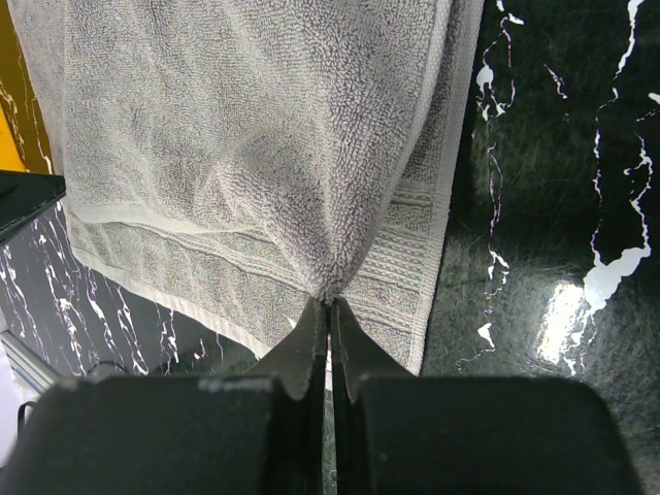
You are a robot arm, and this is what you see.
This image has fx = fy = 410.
<question>What depth would a depth sensor at the camera report for the point at [540, 137]? Report lengths in inches.</question>
<answer>5.6</answer>
<question>Which is farther out, the point at [18, 277] or the point at [396, 126]?</question>
<answer>point at [18, 277]</answer>
<question>Depth of the point at [571, 164] from the viewer? Report lengths in inches.</question>
<answer>5.5</answer>
<question>Relative to the camera, is the point at [127, 152] nearer than the point at [14, 325]?</question>
<answer>Yes.</answer>
<question>Let me know the depth of the point at [454, 145]. Report lengths in inches.</question>
<answer>6.3</answer>
